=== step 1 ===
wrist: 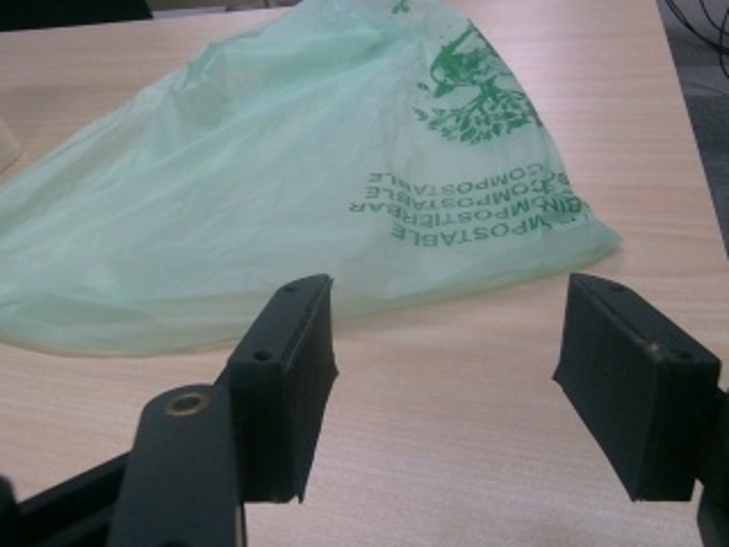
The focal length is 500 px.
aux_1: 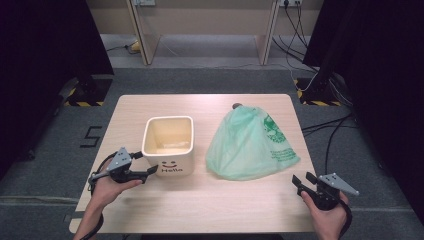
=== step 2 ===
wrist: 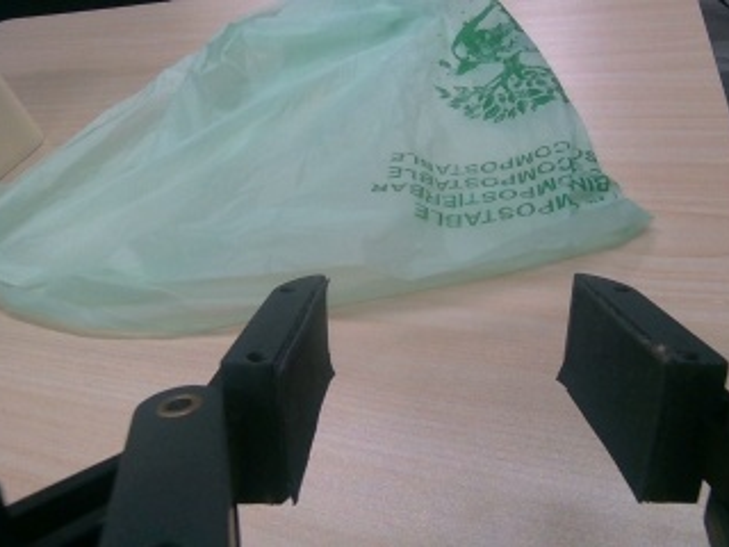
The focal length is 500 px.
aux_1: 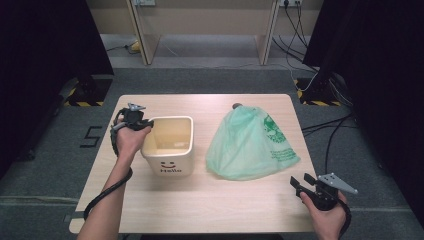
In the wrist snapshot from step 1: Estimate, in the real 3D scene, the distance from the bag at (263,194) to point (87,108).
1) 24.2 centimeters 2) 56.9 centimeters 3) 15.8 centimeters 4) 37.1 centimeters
1

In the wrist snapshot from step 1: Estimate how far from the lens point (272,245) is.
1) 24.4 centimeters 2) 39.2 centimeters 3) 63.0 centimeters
1

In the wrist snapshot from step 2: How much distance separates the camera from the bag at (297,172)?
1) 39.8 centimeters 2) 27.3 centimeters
2

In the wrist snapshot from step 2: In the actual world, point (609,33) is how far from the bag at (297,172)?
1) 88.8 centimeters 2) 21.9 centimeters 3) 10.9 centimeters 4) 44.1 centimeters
2

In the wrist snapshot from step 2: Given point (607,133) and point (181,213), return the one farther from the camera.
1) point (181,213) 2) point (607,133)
1

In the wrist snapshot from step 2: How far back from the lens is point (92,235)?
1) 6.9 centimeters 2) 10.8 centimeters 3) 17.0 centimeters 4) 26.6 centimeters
4

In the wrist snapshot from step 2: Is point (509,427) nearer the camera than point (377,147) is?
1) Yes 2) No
1

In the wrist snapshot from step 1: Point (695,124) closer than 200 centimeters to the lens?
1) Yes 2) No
1

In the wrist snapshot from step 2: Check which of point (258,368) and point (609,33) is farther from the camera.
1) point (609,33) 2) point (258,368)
1

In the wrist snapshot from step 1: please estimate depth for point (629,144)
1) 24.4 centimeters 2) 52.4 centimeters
1

